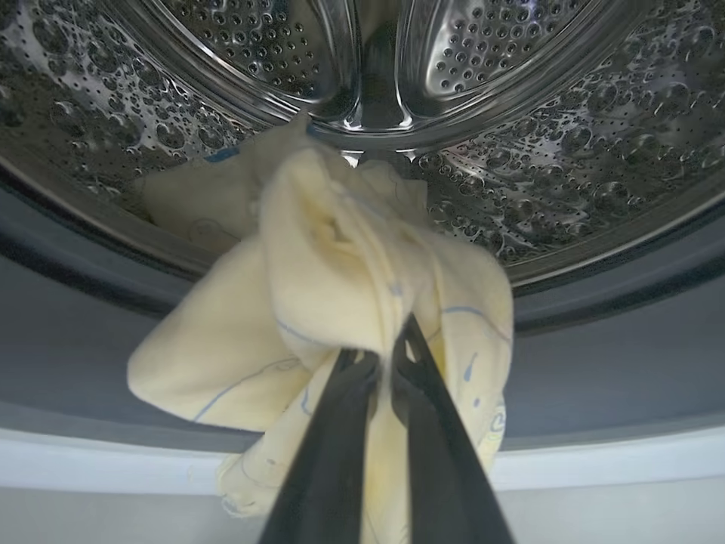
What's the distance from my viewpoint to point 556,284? Approximately 0.189 metres
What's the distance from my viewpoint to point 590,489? Approximately 0.222 metres
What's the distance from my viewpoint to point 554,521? Approximately 0.214 metres
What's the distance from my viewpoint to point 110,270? Approximately 0.172 metres
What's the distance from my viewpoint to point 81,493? Approximately 0.210 metres
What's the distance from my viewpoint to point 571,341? Approximately 0.175 metres
